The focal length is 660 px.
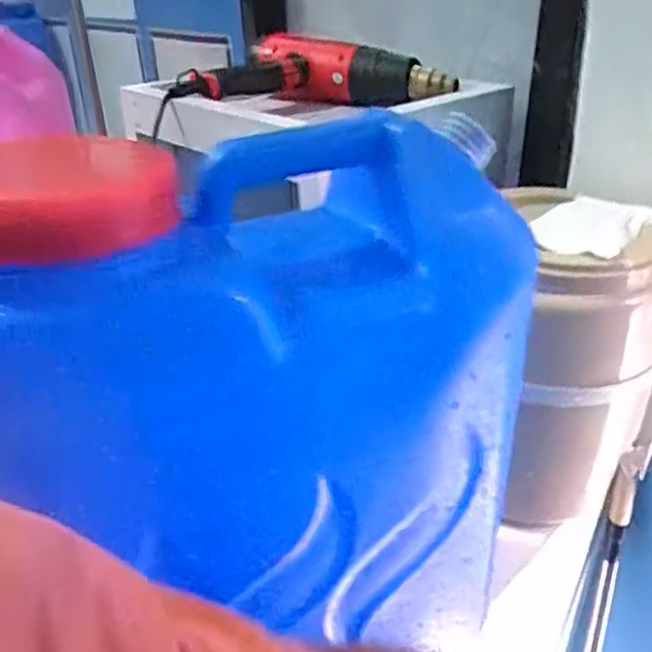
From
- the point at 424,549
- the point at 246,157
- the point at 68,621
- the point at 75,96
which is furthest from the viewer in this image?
the point at 75,96

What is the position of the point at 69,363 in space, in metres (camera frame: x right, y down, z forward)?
(-0.113, 0.017, 0.291)

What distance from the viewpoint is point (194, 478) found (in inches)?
13.40

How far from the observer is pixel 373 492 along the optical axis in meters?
0.382

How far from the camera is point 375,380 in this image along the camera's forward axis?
369mm

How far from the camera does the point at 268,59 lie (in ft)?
2.602

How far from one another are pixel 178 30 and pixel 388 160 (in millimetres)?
864

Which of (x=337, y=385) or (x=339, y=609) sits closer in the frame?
(x=337, y=385)

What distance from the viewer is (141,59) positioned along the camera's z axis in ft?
4.535

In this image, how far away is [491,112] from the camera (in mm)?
738

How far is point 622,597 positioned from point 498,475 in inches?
18.36

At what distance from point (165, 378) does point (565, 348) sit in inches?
14.18

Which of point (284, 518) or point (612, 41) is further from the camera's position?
point (612, 41)

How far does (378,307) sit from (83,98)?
151.0 centimetres

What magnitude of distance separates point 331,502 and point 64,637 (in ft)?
0.635

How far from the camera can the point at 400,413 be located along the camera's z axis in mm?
376

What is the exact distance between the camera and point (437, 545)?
0.432 m

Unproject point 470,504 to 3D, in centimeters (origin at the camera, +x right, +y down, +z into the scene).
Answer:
(9.5, 11.8, 43.7)

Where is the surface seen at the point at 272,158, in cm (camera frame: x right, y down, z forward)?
(-2.9, -9.2, 36.1)

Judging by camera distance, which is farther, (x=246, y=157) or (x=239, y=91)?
(x=239, y=91)

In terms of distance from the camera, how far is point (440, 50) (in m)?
0.925

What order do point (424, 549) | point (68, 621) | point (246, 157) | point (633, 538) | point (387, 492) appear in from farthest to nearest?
point (633, 538) > point (424, 549) > point (387, 492) > point (246, 157) > point (68, 621)

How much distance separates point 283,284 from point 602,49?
45.8cm
